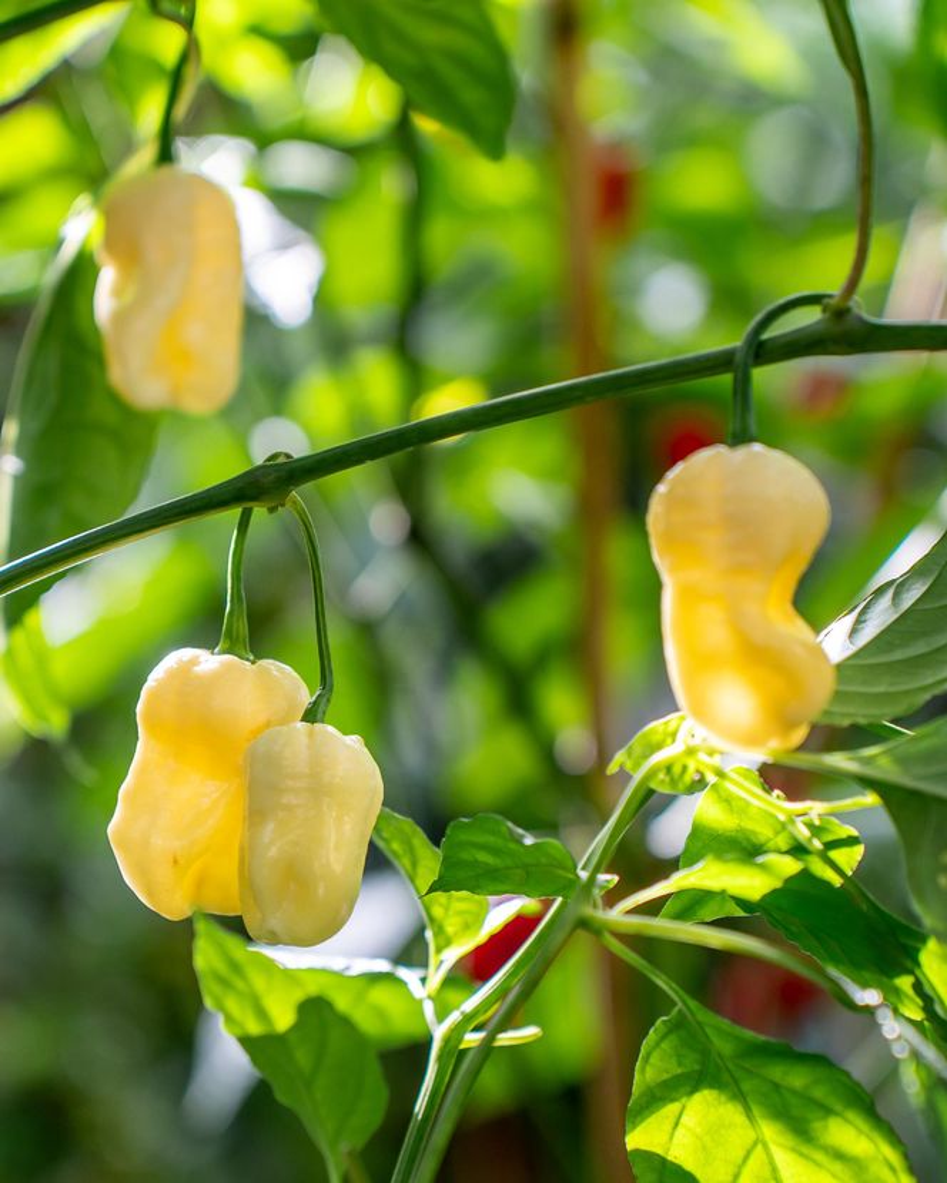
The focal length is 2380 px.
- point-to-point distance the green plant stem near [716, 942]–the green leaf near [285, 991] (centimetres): 11
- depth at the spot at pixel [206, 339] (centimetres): 51
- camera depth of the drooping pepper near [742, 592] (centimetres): 38
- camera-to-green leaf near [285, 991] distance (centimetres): 46
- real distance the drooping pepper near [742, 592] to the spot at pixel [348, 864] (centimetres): 8
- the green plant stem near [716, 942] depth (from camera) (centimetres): 39
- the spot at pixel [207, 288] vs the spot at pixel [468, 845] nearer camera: spot at pixel [468, 845]
